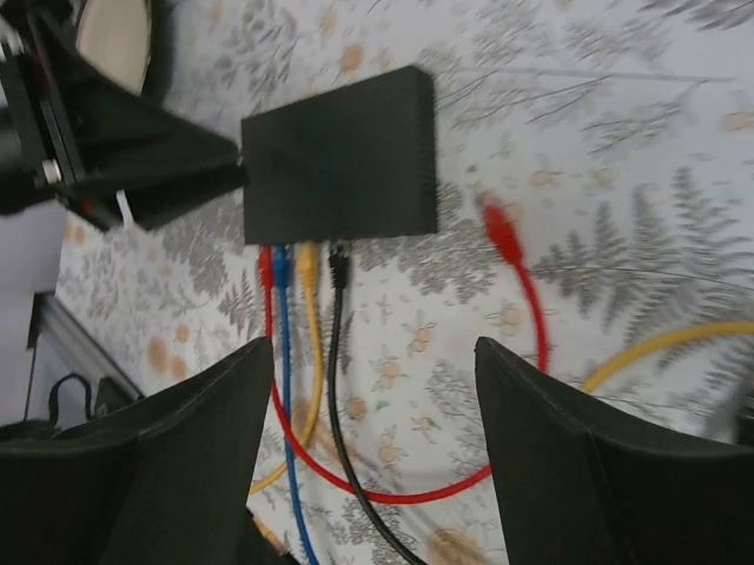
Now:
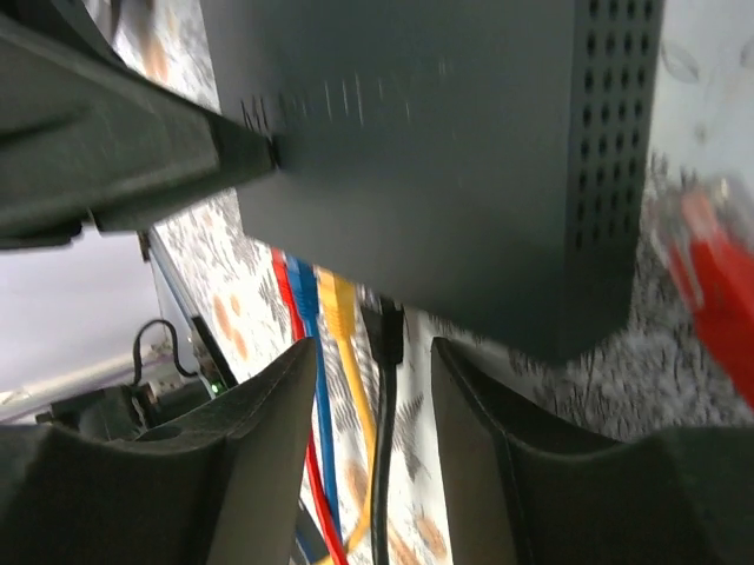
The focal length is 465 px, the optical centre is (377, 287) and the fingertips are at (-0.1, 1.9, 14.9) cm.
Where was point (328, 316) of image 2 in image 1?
[303, 277]
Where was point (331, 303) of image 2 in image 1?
[307, 267]
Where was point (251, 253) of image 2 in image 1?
[217, 280]
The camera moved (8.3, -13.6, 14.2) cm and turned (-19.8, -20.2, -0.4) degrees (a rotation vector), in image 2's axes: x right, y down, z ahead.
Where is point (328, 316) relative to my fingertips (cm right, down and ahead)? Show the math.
Same point in image 1: (303, 277)
Lens distortion: small
Without the rotation = (303, 277) rotated by (19.8, 20.2, 0.4) degrees = (472, 106)
Shift in y = 106 - 316 = -210 px
Pixels from centre = 106 - 287 = -181 px
Depth = (focal length * move down - pixels from centre * move ahead) / shift = (465 * (-13.6) - (-181) * 14.2) / (-210) = (-6324 - (-2570.2)) / (-210) = -3753.8 / (-210) = 17.9 cm
Right of the camera = (x - centre x) * depth / focal length = (328 - 377) * 17.9 / 465 = -1.9 cm
Down from the camera = (y - centre y) * depth / focal length = (316 - 287) * 17.9 / 465 = 1.1 cm
Offset = (right, down, depth) - fingertips = (-1.9, 1.1, 17.9) - (-0.1, 1.9, 14.9) = (-1.8, -0.8, 3.0) cm
Is that point where the fingertips would close? no
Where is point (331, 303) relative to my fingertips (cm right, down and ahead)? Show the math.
Same point in image 1: (307, 267)
Lens distortion: small
Without the rotation = (307, 267) rotated by (19.8, 20.2, 0.4) degrees = (476, 94)
Shift in y = 94 - 303 = -209 px
Pixels from centre = 94 - 287 = -193 px
Depth = (focal length * move down - pixels from centre * move ahead) / shift = (465 * (-13.6) - (-193) * 14.2) / (-209) = (-6324 - (-2740.6)) / (-209) = -3583.4 / (-209) = 17.1 cm
Right of the camera = (x - centre x) * depth / focal length = (331 - 377) * 17.1 / 465 = -1.7 cm
Down from the camera = (y - centre y) * depth / focal length = (303 - 287) * 17.1 / 465 = 0.6 cm
Offset = (right, down, depth) - fingertips = (-1.7, 0.6, 17.1) - (-0.1, 1.9, 14.9) = (-1.6, -1.3, 2.2) cm
Is that point where the fingertips would close? no
